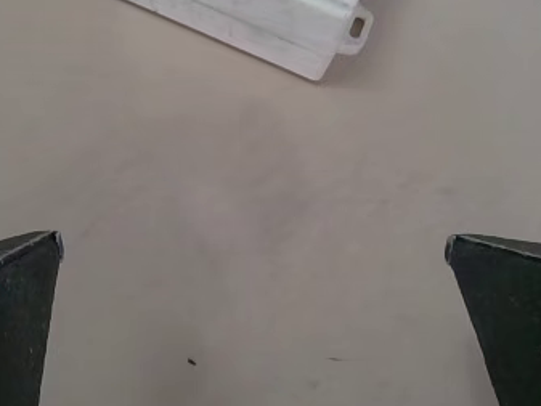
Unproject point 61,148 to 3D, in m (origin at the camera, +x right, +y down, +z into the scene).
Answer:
(-0.060, -0.016, 0.180)

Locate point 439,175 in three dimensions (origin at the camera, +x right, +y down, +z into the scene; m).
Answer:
(0.054, -0.009, 0.212)

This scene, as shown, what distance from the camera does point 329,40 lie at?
0.198m

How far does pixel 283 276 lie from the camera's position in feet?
0.586

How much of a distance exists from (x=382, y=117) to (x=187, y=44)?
0.070m

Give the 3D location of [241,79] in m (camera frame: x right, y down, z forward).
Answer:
(-0.010, -0.041, 0.212)

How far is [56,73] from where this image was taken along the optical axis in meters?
0.193

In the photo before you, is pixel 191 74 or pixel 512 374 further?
pixel 191 74

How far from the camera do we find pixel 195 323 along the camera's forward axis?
0.166m

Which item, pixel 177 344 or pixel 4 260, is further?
pixel 177 344

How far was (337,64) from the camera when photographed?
226mm

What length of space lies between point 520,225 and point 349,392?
8.3 cm

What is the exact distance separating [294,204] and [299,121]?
0.032 meters

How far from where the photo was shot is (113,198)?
0.580 feet

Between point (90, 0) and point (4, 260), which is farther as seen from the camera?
point (90, 0)

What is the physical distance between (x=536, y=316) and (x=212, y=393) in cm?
9.4

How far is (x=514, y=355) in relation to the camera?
88mm

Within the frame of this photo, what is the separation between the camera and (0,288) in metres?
0.073

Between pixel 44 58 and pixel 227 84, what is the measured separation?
0.192 ft

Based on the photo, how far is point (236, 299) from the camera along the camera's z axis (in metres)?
0.172
